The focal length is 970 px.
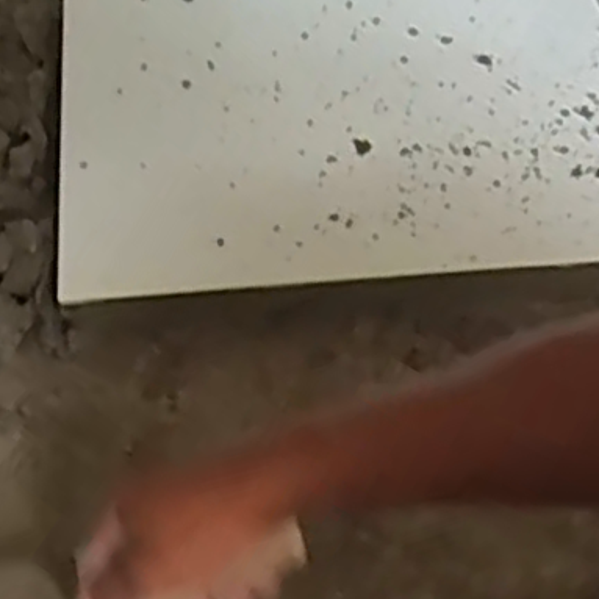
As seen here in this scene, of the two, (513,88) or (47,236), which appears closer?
(47,236)

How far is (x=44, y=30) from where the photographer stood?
908mm

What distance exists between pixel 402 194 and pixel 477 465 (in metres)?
0.364

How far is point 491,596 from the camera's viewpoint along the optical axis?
0.594 m

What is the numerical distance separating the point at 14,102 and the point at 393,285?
367 millimetres

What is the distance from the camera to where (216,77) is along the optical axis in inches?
32.73

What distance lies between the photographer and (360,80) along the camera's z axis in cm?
83.4

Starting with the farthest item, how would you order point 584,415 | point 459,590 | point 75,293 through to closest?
point 75,293 > point 459,590 > point 584,415

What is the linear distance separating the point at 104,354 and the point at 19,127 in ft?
0.768

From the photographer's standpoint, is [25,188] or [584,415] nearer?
[584,415]

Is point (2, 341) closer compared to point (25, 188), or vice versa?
point (2, 341)

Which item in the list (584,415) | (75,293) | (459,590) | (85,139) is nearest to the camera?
(584,415)

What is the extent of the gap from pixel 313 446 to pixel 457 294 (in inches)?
11.86

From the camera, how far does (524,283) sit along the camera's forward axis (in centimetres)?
71.7

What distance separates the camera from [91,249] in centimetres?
69.6

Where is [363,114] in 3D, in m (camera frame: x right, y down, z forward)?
(0.052, -0.149, 0.807)

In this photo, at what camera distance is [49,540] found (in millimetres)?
605

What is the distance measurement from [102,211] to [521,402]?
40.2 cm

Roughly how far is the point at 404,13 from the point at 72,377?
45.0 centimetres

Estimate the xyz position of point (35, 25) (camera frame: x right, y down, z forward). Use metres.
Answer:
(-0.245, -0.252, 0.916)

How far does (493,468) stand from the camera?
422mm

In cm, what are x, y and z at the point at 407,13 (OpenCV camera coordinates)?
(9.6, -25.4, 89.0)

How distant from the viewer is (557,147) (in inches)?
31.19
